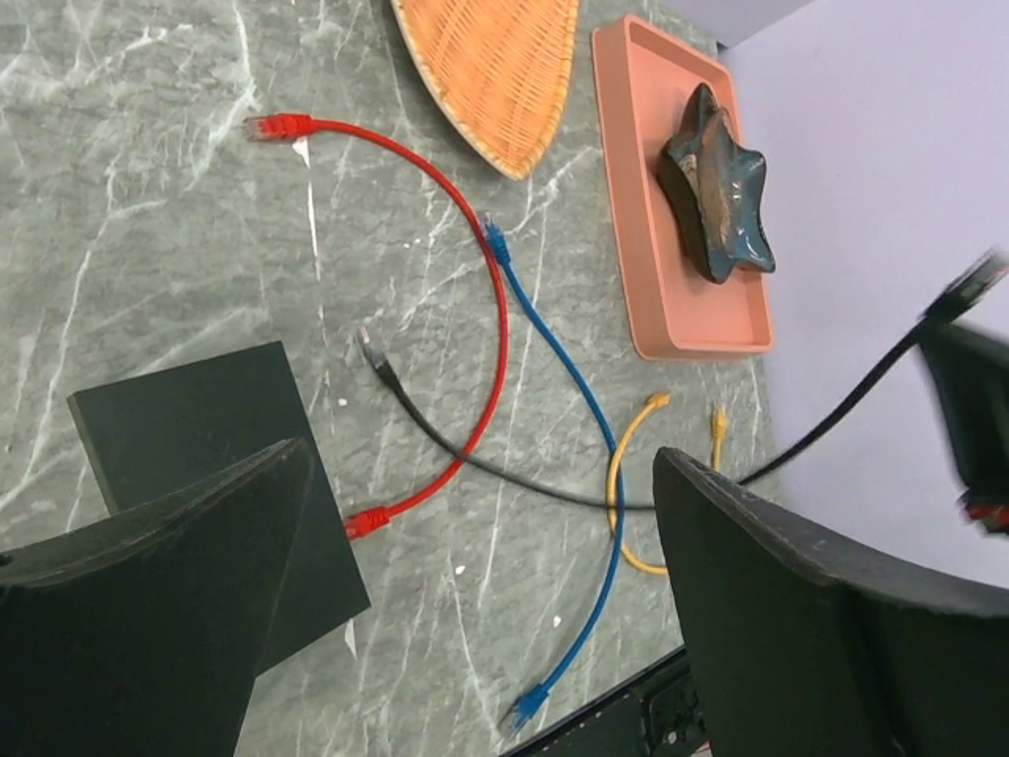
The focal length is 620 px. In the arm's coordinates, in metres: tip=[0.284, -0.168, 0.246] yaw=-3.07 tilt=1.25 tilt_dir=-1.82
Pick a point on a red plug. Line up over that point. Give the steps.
Red plug: pixel (281, 125)
Going straight down, the gripper lands at: (184, 491)
Gap right in the picture ≈ 0.024 m
Gap up in the picture ≈ 0.218 m
Picture right, in the arm's axes = (cos(yaw), sin(yaw)) = (cos(-3.07), sin(-3.07)) = (-0.997, -0.072)
Picture up, in the arm's axes = (-sin(yaw), cos(yaw)) = (0.072, -0.997)
Move = gap right × picture right + gap up × picture up = 0.024 × (-0.997, -0.072) + 0.218 × (0.072, -0.997) = (-0.008, -0.219) m
Target = tip + move = (0.284, -0.168) + (-0.008, -0.219) = (0.276, -0.387) m
Length of the move = √((-0.008)² + (-0.219)²) = 0.219 m
Lined up to begin with (within 0.02 m)? 0.219 ≥ 0.02, so no
